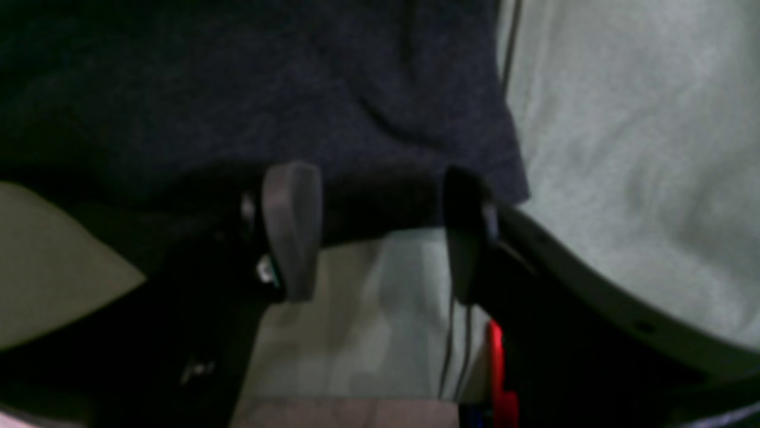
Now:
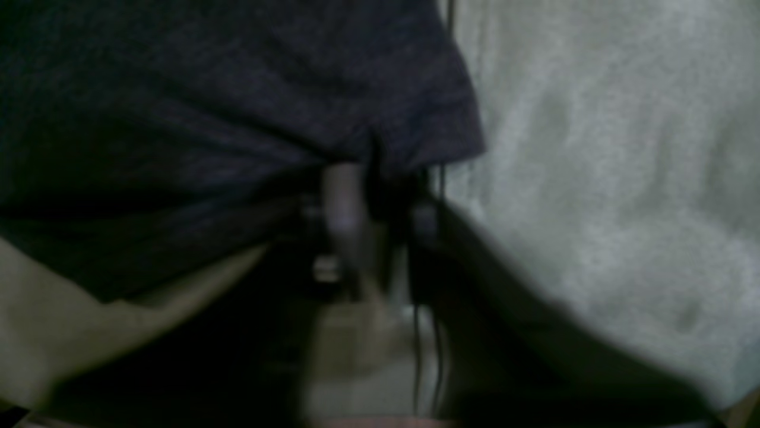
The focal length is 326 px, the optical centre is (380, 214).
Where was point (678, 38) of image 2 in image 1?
[672, 108]
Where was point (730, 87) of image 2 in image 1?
[706, 148]
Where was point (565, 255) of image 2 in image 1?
hidden
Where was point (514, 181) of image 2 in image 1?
[542, 205]
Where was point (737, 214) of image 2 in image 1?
[705, 246]
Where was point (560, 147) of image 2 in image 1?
[579, 182]
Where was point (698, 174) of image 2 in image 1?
[679, 212]
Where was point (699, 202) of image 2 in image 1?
[678, 234]
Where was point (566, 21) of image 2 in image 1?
[592, 86]
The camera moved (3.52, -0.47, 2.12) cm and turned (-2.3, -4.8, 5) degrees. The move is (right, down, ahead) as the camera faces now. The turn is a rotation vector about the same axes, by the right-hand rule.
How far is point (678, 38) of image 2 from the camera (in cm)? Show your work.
In image 1: (672, 108)
Lens distortion: small
Corrected for the turn = (672, 108) rotated by (2.3, 4.8, -5) degrees = (718, 55)
Disparity in x = 718 − 678 = 40 px
Pixels from centre = 718 − 380 = 338 px
Depth = (focal length × move right − pixels from centre × move ahead) / disparity = (326 × 3.52 − 338 × 2.12) / 40 = (1147.52 − 716.56) / 40 = 430.96 / 40 = 10.8 cm
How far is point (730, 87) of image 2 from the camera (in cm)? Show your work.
In image 1: (706, 148)
Lens distortion: too large to triangulate
Depth ≈ 10.7 cm
